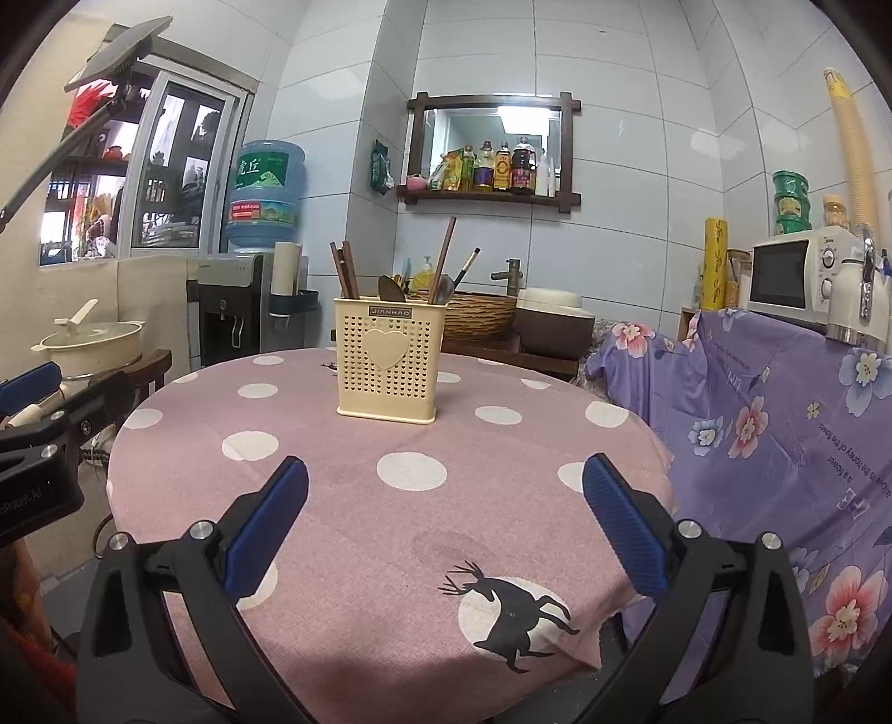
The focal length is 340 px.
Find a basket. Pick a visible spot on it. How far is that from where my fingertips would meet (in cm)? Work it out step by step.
Where the fingertips would meet: pixel (447, 454), depth ≈ 12.9 cm
Basket: pixel (388, 343), depth ≈ 42.2 cm
Ahead = object depth - fingertip depth = 42.2 - 12.9 = 29.3 cm
Right of the fingertips ≈ -7.0 cm
Down from the fingertips ≈ -5.8 cm
Total distance = sqrt(ahead^2 + right^2 + down^2) = sqrt(29.3^2 + (-7.0)^2 + (-5.8)^2) = 30.7 cm
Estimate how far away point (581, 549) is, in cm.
22.3
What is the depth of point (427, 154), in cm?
137.0
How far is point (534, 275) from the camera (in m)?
1.357
